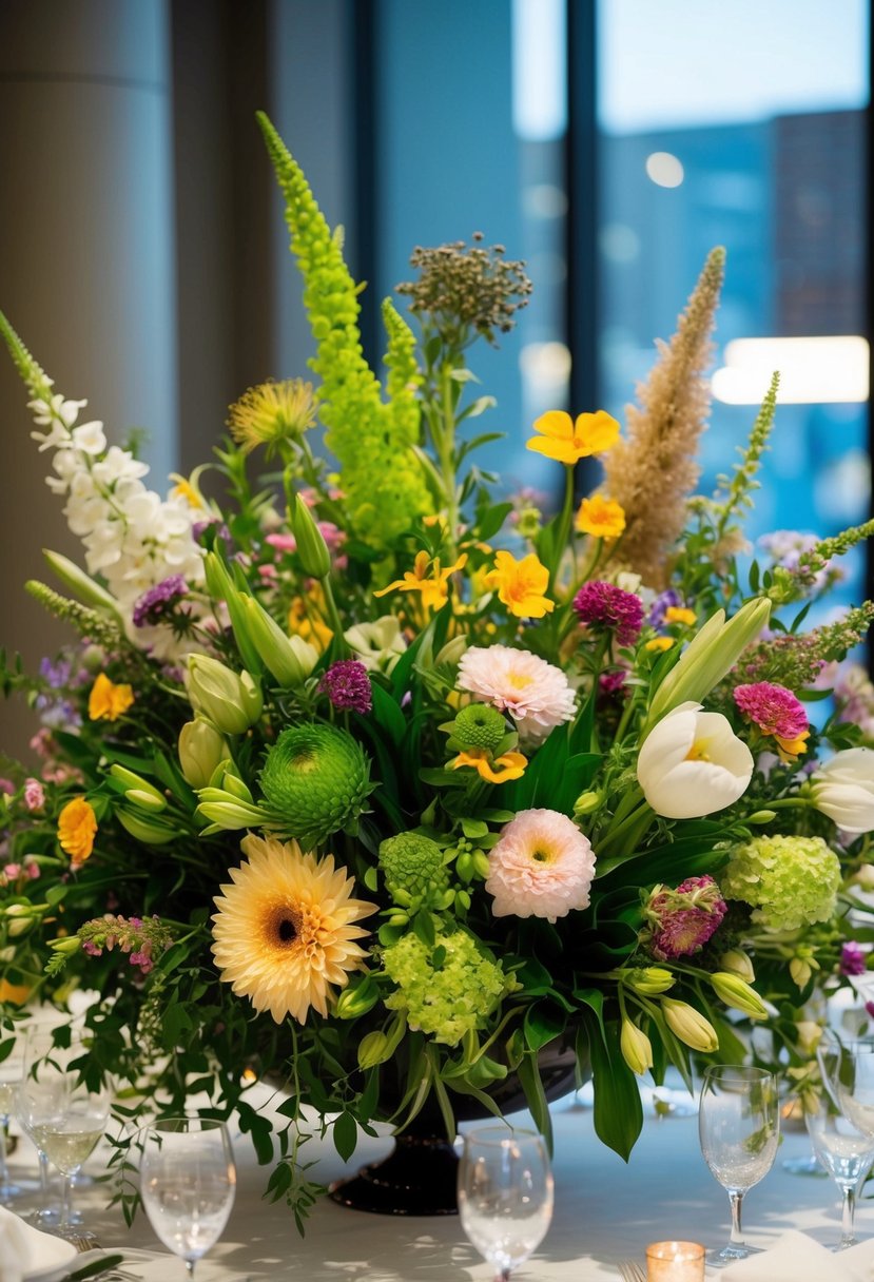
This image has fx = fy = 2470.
**How big is the dried grass plume at (665,434) along its longest side, in meters? Reply in plain English.**
Approximately 0.24 m.

**how wide would u say the green spiky bloom at (350,375) is
[meters] Reply in plain English.**
0.07 m, roughly.

**how far is it the white snapdragon at (118,515) to the green spiky bloom at (350,375)
[meters] Reply in plain English.**
~0.20 m

**Could a parallel gripper set to 0.1 m close around the white snapdragon at (118,515)? Write 1 for yes and 0 for no.**
1

**Let me know the depth of the green spiky bloom at (350,375). [meters] Reply in plain English.**
The camera is 1.77 m from the green spiky bloom at (350,375).

